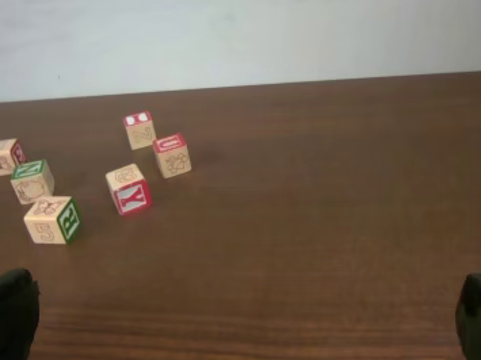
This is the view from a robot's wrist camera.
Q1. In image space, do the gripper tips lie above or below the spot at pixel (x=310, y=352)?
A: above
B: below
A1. A

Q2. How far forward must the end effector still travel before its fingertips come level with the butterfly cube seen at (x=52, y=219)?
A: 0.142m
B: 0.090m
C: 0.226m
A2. C

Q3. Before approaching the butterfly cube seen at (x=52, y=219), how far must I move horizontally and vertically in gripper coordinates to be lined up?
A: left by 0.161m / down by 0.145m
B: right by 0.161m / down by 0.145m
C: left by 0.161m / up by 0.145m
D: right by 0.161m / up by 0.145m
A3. A

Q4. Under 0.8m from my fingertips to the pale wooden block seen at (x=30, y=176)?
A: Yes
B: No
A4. A

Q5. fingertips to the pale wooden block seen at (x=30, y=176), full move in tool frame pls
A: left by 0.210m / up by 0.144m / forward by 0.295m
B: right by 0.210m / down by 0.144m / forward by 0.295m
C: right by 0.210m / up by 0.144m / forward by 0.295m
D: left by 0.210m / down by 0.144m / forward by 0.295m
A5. D

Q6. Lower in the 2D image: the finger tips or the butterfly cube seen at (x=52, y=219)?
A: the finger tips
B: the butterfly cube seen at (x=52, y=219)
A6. A

